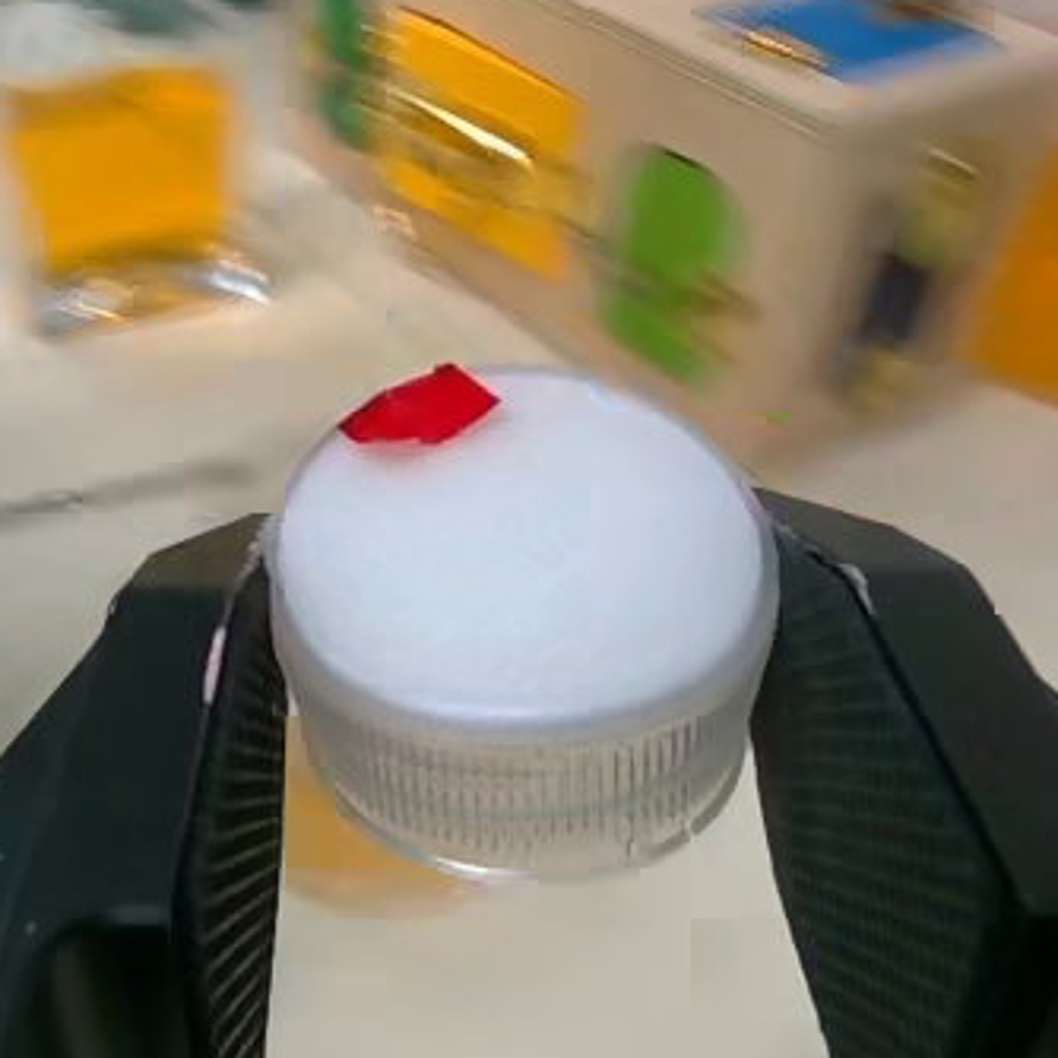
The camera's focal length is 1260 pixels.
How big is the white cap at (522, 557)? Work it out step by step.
Actual size ≈ 3.6 cm
Endpoints: (522, 372), (522, 872)
Apparent size = 872 - 372 = 500 px
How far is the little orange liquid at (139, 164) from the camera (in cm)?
45.8
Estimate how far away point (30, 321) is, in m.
0.467
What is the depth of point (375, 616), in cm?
7.9
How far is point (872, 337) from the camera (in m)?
0.414
